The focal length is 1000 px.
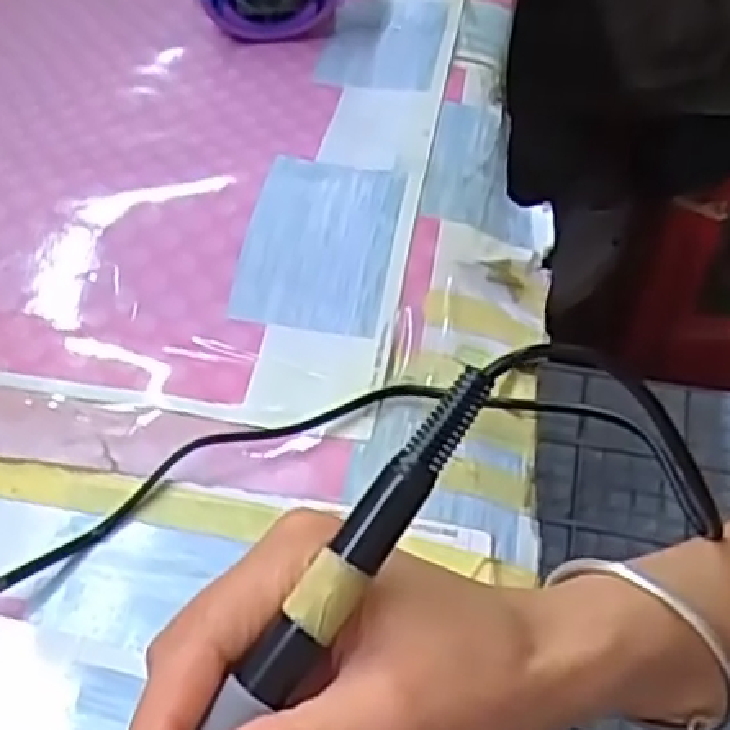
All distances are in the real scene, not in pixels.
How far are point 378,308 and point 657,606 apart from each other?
0.200 metres

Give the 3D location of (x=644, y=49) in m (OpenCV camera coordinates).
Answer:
(0.271, -0.307, 0.981)

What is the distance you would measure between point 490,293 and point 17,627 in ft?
0.816

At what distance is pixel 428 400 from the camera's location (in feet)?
1.394

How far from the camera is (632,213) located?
112.4 cm

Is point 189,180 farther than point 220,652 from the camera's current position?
Yes

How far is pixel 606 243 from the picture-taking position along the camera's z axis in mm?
1265

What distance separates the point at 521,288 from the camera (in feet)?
1.558

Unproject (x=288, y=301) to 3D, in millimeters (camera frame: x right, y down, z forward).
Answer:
(-35, -29, 452)

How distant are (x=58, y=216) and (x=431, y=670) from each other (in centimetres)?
31.3

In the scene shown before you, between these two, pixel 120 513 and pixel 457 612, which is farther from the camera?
pixel 120 513

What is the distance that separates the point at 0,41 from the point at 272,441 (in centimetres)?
34.9

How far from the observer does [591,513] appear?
3.111 feet

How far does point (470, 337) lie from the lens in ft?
1.478

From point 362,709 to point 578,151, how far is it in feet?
3.180

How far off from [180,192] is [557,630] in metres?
0.285

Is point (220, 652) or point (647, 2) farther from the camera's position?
point (647, 2)

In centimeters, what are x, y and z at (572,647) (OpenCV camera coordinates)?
(5.4, 7.4, 27.5)

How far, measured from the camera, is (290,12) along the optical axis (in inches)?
23.09

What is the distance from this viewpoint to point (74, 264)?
0.456 meters

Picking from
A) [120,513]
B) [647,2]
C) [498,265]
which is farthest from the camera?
[647,2]

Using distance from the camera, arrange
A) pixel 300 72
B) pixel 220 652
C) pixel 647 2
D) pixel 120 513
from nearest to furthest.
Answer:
pixel 220 652, pixel 120 513, pixel 300 72, pixel 647 2

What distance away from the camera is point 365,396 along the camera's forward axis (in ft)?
1.385
